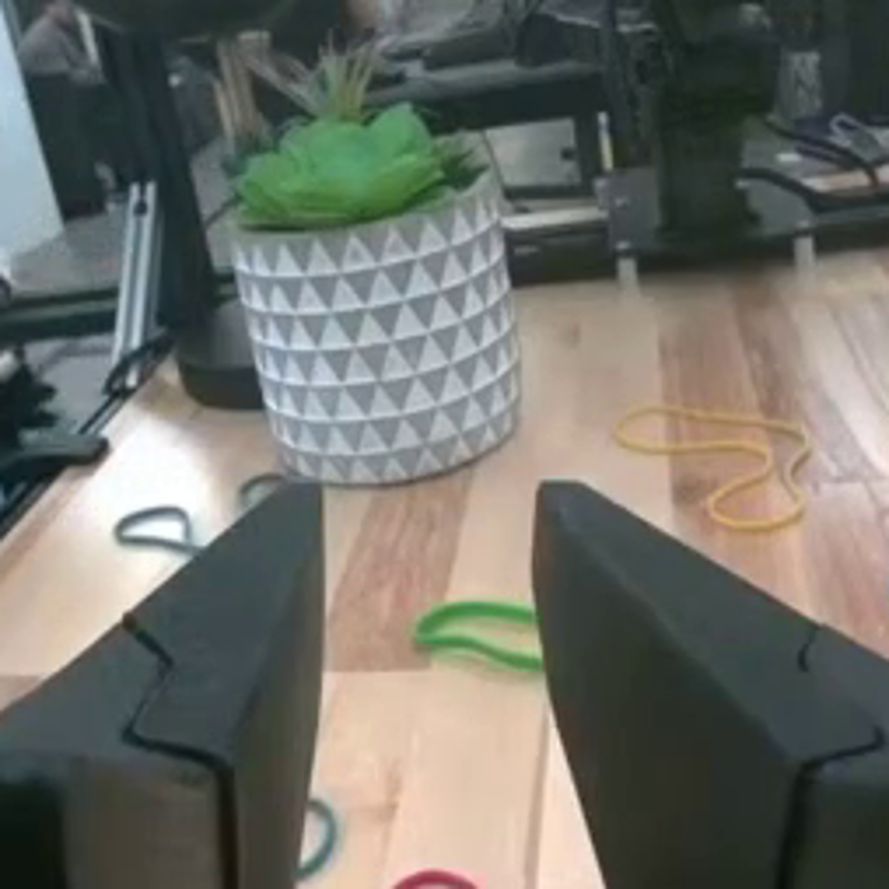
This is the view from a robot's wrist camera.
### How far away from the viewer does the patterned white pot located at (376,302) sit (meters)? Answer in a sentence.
From the viewpoint of this photo, the patterned white pot located at (376,302) is 0.506 meters away.

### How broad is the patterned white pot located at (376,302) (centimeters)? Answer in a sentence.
Side to side, the width of the patterned white pot located at (376,302) is about 12.3 centimeters.

